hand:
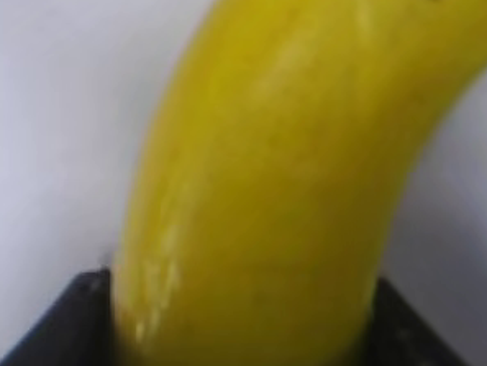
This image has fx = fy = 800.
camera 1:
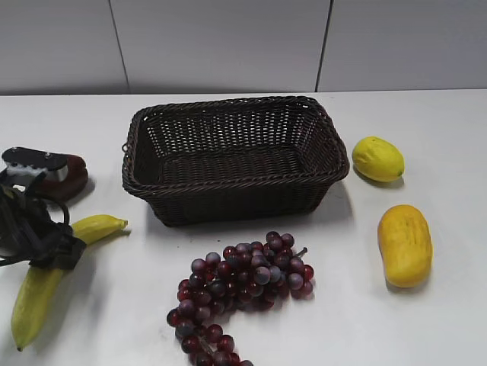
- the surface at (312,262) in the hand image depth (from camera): 9 cm
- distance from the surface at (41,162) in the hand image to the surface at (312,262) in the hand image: 7 cm
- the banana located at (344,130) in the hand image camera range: 8 cm
